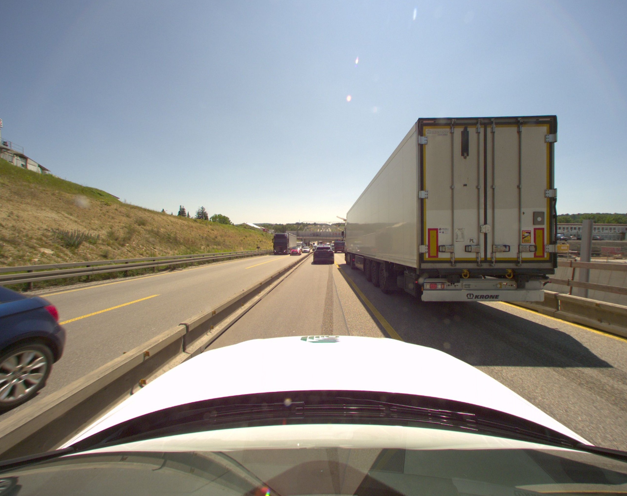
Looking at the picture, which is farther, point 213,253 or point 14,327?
point 213,253

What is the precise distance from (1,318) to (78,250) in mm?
17064

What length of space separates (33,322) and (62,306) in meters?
0.32

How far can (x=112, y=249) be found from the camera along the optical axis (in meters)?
17.3

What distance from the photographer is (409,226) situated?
5019mm

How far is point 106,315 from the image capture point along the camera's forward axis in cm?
340

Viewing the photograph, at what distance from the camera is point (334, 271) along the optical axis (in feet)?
46.8

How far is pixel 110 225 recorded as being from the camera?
20.2m

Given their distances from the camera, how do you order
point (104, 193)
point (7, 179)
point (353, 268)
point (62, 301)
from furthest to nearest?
point (104, 193) → point (7, 179) → point (353, 268) → point (62, 301)

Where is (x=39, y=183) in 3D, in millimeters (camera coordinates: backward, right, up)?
(-18936, -21409, 4938)

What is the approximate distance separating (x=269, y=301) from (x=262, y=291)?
2.97ft

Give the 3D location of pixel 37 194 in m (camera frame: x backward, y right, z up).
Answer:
(-17.58, -19.99, 3.79)

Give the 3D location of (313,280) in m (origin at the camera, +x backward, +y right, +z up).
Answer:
(-10.68, 0.02, -1.42)

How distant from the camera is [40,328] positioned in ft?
8.30

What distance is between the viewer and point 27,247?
41.0 feet

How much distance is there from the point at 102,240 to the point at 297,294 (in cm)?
1789

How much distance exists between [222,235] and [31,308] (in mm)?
41637

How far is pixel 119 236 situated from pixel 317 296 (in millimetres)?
19950

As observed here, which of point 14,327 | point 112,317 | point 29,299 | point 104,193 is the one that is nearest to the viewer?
point 14,327

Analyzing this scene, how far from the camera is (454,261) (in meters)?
4.11

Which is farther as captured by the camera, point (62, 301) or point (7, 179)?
point (7, 179)

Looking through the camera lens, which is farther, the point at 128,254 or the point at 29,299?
the point at 128,254

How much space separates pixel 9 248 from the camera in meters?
11.6
